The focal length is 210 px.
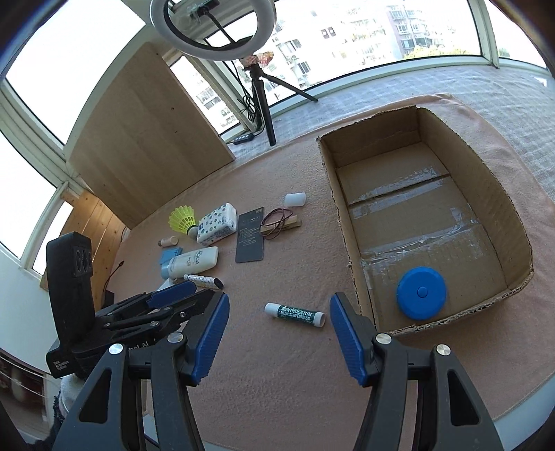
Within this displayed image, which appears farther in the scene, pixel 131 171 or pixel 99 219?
pixel 99 219

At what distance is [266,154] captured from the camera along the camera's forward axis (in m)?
0.433

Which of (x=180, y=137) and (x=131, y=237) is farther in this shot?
(x=131, y=237)

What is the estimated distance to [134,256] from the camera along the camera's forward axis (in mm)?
562

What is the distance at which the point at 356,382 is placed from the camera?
0.164 metres

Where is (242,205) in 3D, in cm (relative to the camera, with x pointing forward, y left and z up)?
(38.2, 6.5, 6.4)

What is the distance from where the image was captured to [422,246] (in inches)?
7.49

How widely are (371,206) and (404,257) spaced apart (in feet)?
0.263

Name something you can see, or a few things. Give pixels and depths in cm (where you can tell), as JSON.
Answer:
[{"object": "blue round case", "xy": [421, 293], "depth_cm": 15.7}, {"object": "green lip balm tube", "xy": [295, 314], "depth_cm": 21.8}, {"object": "open cardboard box", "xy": [350, 222]}]

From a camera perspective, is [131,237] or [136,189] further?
[131,237]

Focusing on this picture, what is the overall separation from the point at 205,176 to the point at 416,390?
60.8 cm

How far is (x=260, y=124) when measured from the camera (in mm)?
518

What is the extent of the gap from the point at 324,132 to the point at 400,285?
12.81 inches

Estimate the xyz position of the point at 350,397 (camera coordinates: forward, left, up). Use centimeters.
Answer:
(15.7, -6.9, -15.1)

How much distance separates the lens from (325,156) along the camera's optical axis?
0.255 m

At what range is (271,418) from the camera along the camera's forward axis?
17.7 centimetres

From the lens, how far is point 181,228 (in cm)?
40.4

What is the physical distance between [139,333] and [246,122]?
554 mm
